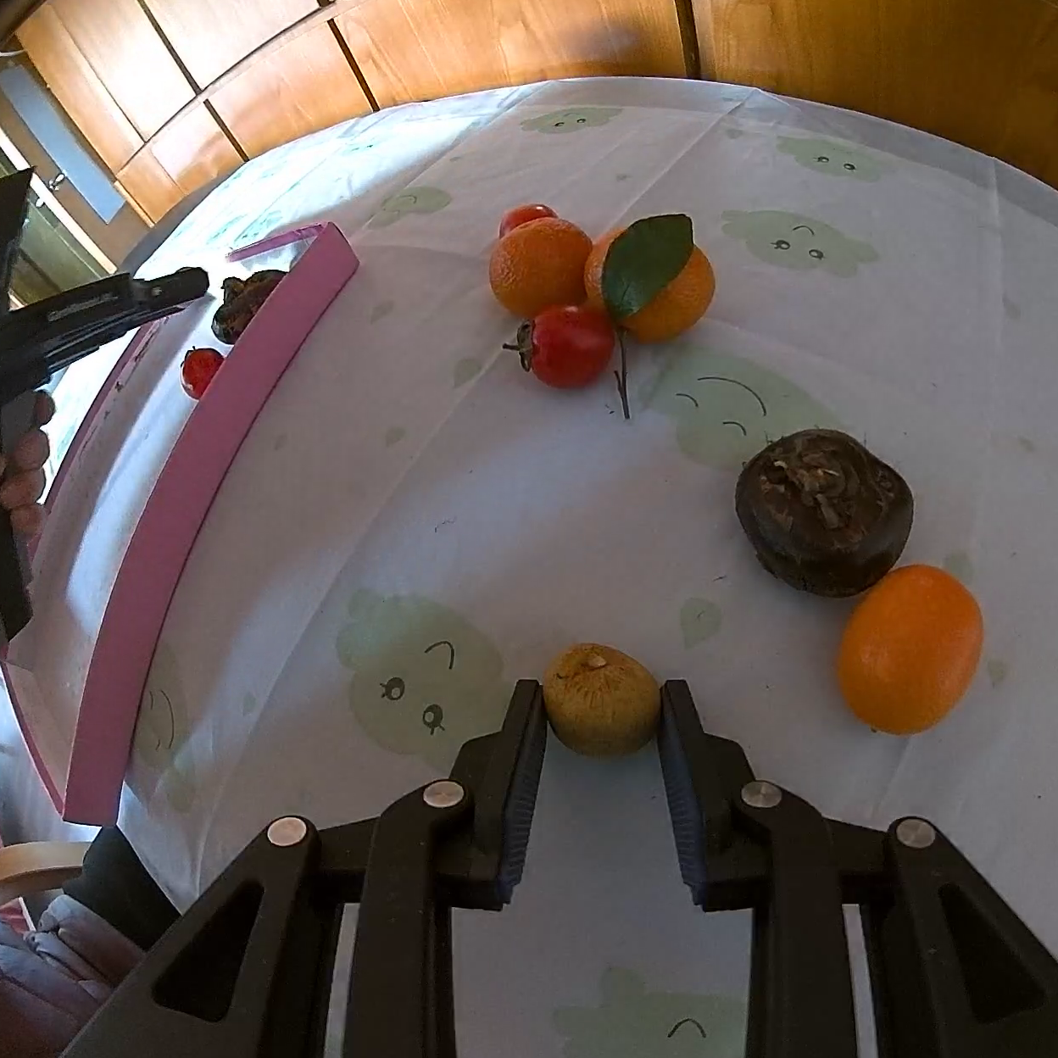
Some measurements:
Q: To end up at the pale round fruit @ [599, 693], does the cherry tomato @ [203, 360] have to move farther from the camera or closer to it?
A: Closer
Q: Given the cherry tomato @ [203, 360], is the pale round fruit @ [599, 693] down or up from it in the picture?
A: Down
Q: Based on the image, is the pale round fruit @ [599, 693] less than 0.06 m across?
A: Yes
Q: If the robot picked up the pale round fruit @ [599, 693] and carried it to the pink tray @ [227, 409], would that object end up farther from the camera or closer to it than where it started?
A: Farther
